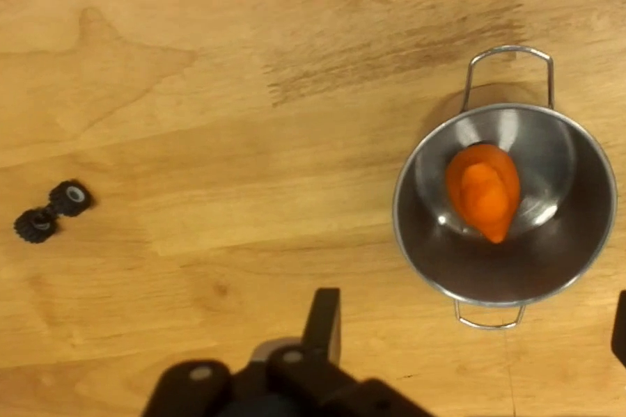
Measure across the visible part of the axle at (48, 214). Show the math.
Physical size ~ 5.4 cm
Edges: (20, 236), (85, 187)
Size in pixels = sqrt((85 - 20)**2 + (236 - 187)**2) = 81 px
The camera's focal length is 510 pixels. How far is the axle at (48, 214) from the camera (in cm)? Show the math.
Distance from the camera = focal length * physical size / size in pixels = 510 * 5.4 / 81 = 34.0 cm
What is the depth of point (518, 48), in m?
0.254
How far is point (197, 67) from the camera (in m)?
0.281
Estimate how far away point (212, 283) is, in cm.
35.0
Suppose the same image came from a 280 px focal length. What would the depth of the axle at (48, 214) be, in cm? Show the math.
Distance from the camera = focal length * physical size / size in pixels = 280 * 5.4 / 81 = 18.7 cm
